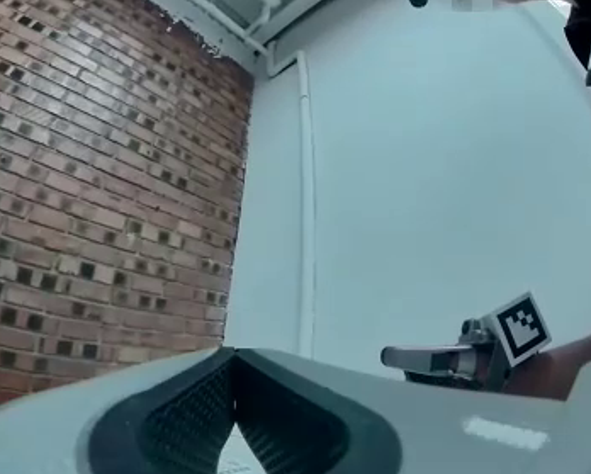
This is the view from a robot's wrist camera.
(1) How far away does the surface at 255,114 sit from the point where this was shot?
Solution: 1320 mm
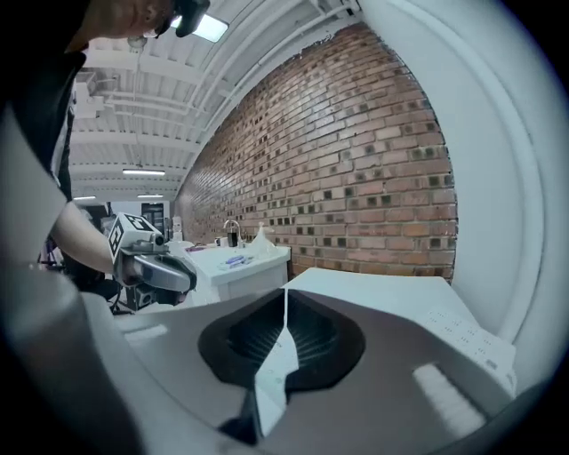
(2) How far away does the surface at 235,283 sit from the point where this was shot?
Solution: 553 mm
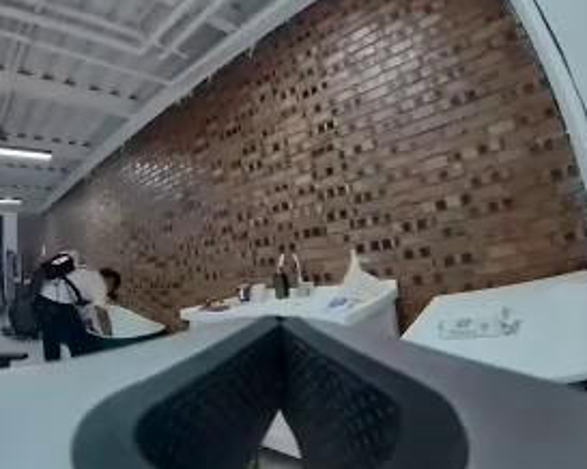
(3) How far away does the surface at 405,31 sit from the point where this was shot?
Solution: 1321 mm
